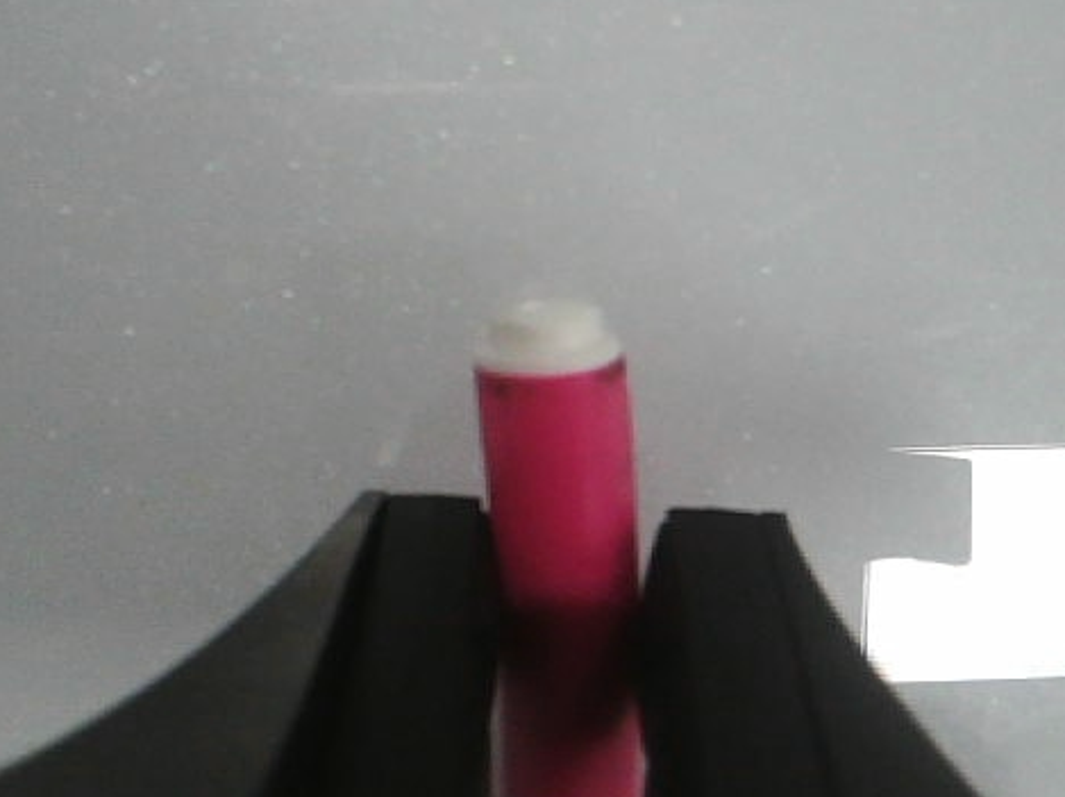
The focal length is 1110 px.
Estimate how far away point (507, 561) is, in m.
0.106
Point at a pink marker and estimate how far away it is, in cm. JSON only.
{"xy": [550, 359], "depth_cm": 10.0}
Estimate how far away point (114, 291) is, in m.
0.145
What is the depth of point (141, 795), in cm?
6.8
